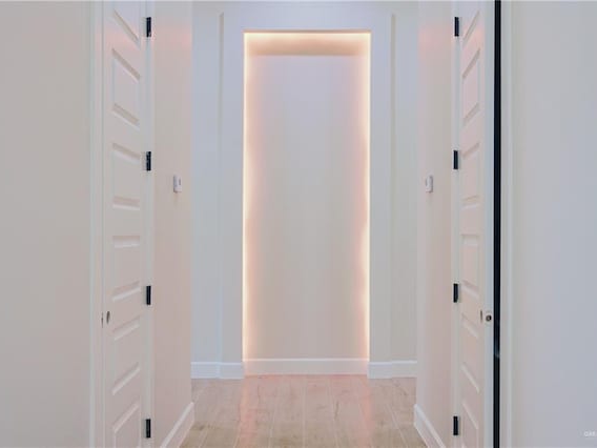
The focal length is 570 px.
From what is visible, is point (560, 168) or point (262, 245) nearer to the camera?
point (560, 168)

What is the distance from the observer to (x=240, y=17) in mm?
4211

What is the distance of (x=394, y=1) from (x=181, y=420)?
10.7 feet

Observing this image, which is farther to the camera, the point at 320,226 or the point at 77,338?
the point at 320,226

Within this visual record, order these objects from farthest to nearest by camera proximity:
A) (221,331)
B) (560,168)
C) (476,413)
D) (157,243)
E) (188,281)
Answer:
(221,331)
(188,281)
(157,243)
(476,413)
(560,168)

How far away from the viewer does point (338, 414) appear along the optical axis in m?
3.31

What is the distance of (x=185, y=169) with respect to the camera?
2.96m

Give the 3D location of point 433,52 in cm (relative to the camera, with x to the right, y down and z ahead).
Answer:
(67, -85, 278)

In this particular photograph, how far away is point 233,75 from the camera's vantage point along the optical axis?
4192mm

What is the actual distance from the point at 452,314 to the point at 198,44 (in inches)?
115

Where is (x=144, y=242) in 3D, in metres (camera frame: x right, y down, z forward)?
(-0.62, 0.07, 2.30)

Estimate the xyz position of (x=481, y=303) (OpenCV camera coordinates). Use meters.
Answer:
(0.61, 0.27, 1.88)

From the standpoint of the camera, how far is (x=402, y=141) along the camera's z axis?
4.25 metres

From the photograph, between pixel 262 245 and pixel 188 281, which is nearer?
pixel 188 281

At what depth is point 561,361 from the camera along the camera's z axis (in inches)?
55.7

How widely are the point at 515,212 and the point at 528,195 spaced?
9 cm

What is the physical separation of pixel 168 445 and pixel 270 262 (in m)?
1.91

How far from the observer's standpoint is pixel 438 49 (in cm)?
268

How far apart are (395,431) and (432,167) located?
1416 mm

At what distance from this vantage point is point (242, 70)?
4.20 metres

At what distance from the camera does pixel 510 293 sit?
1.69 meters

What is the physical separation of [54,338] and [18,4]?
0.80m

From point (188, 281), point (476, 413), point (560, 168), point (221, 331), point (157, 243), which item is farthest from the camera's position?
point (221, 331)
